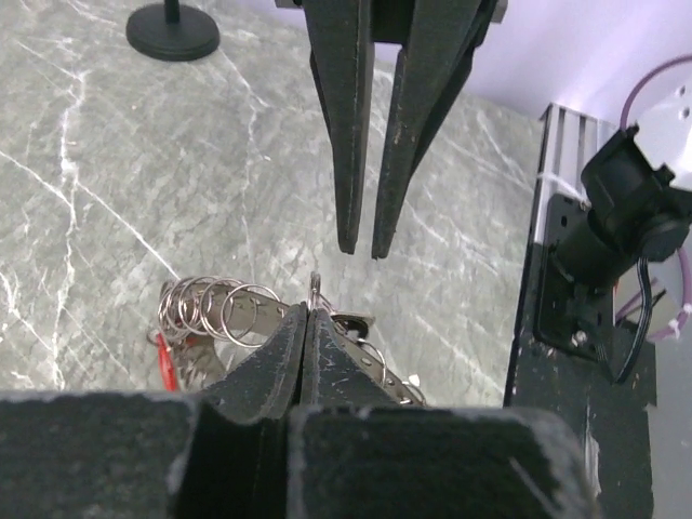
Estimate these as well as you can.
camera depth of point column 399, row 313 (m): 0.404
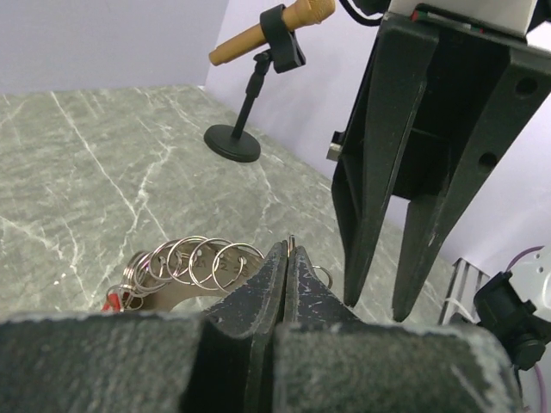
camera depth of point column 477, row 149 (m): 0.151
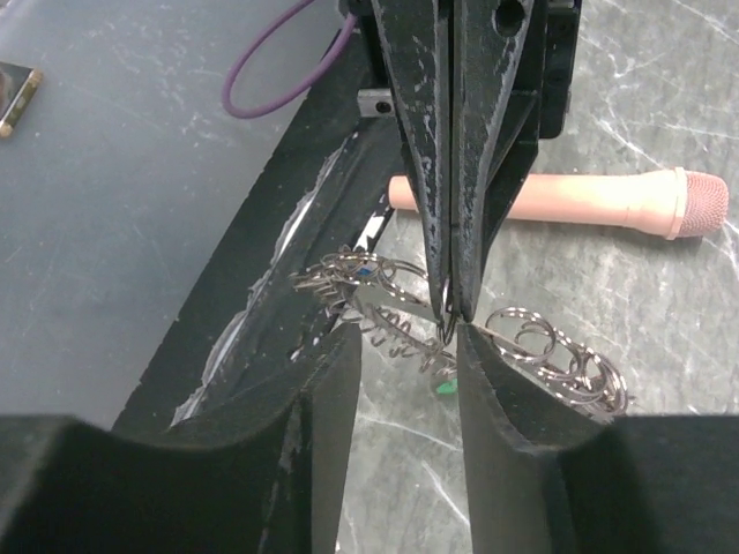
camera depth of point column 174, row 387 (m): 0.398
